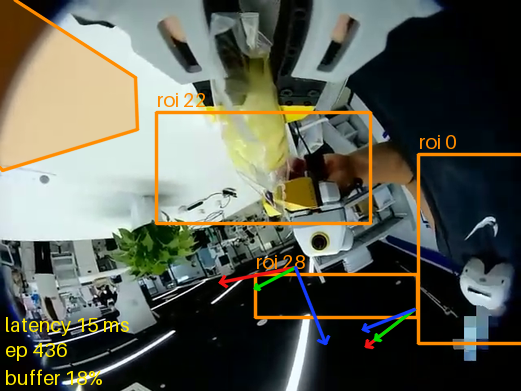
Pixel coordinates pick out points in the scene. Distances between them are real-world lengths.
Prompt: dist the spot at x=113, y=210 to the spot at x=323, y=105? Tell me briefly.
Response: Roughly 87.3 centimeters in a straight line.

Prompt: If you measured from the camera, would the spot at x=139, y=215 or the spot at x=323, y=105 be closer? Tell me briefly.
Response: Looks like the spot at x=323, y=105.

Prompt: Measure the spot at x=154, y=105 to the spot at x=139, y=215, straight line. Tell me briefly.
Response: Somewhere around 44.6 centimeters.

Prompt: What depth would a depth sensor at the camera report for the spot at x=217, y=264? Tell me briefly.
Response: It's 539.5 centimeters away.

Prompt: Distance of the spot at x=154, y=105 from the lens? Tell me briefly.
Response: The camera is 28.1 centimeters from the spot at x=154, y=105.

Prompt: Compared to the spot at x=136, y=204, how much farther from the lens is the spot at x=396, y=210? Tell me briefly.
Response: The spot at x=396, y=210 is 152.5 centimeters farther back.

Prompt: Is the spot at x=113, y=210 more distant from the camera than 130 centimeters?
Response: no

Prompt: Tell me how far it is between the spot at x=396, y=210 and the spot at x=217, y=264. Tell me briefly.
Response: Just about 528.1 centimeters.

